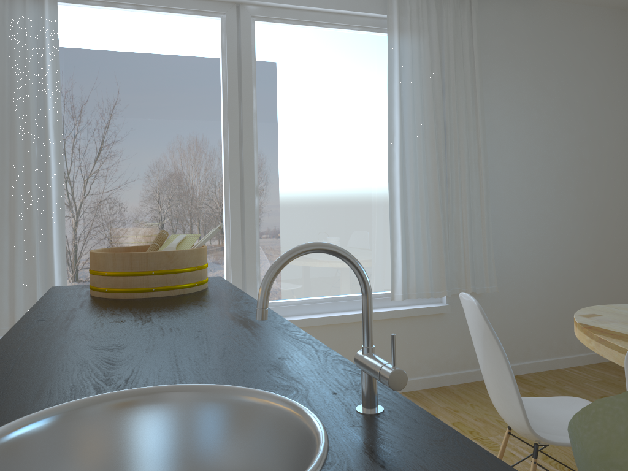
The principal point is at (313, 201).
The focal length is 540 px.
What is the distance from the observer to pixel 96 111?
9.98 ft

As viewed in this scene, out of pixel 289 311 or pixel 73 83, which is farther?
pixel 289 311

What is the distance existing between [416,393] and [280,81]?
7.13 feet

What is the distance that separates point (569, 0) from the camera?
4.01 m

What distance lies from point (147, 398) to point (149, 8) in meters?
2.83

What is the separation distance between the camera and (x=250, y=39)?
3310mm

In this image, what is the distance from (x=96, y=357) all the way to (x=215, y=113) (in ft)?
8.01

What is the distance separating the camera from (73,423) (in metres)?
0.72

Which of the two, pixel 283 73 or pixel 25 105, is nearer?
pixel 25 105

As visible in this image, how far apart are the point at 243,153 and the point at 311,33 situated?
90 cm

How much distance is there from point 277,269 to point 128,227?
2.64 meters

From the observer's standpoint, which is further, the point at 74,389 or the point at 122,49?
the point at 122,49

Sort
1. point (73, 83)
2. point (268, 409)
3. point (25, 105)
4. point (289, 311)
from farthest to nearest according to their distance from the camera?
point (289, 311)
point (73, 83)
point (25, 105)
point (268, 409)

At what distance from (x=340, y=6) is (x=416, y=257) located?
167 cm

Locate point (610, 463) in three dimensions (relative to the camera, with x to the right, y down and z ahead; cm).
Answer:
(10, 9, 18)

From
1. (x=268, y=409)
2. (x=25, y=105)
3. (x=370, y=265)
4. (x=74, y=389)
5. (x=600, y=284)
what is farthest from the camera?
(x=600, y=284)

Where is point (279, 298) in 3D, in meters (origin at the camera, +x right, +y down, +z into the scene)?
(-0.22, 0.60, 3.37)

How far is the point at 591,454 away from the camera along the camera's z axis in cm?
19

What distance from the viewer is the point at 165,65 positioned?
317cm

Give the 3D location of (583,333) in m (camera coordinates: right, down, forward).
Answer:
(1.04, 0.51, 2.09)

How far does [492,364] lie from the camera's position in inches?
69.3

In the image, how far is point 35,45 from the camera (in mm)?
2833

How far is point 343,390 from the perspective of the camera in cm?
76
